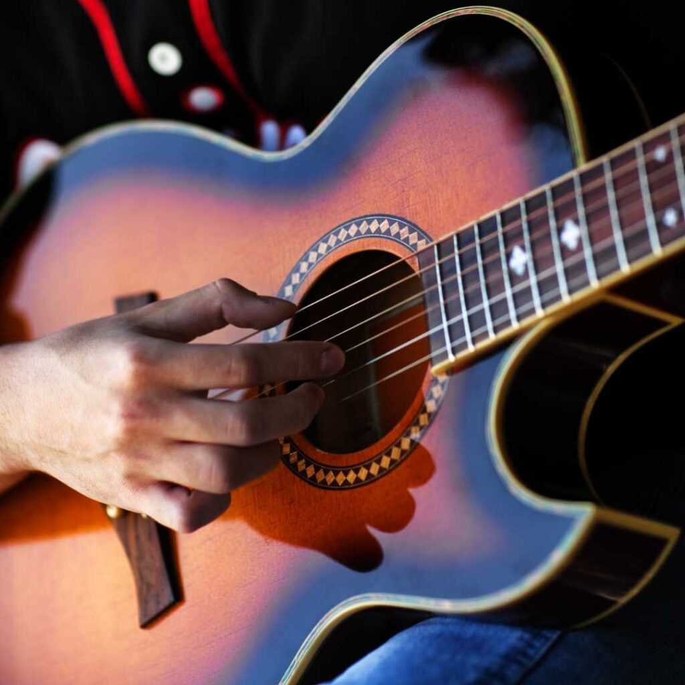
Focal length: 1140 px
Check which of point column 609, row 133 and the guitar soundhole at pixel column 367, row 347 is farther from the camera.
the guitar soundhole at pixel column 367, row 347
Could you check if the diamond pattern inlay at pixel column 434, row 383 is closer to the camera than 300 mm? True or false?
false
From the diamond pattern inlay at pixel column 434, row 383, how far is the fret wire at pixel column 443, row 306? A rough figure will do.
36 mm
